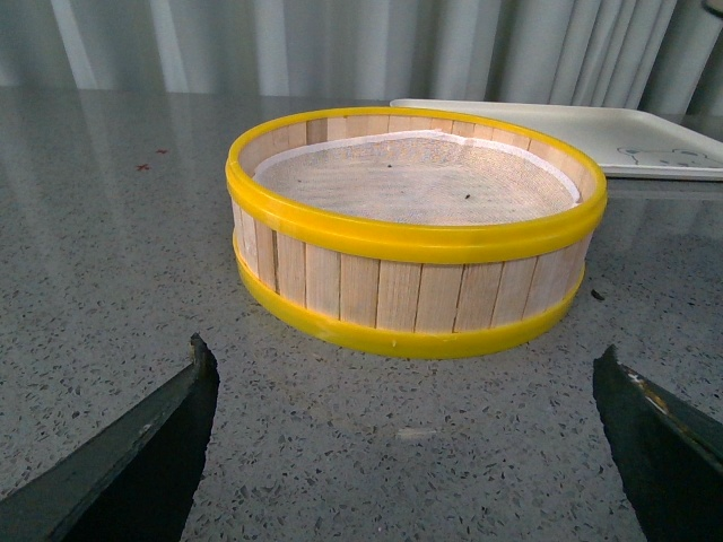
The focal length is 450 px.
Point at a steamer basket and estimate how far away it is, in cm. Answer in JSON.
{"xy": [388, 288], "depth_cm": 19.4}
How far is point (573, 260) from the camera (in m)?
0.217
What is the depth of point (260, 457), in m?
0.164
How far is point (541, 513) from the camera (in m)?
0.150
